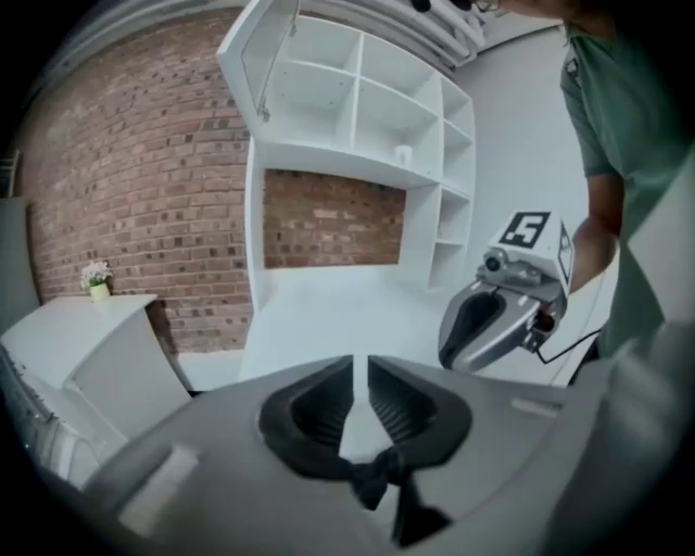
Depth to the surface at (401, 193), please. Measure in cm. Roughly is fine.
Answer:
91cm
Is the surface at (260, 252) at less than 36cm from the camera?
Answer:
No
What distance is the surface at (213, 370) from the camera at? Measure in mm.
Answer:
648mm
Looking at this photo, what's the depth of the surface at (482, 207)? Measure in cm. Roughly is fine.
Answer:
94cm
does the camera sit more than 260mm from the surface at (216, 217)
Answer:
Yes
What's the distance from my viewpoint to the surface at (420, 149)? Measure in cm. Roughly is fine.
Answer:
65cm
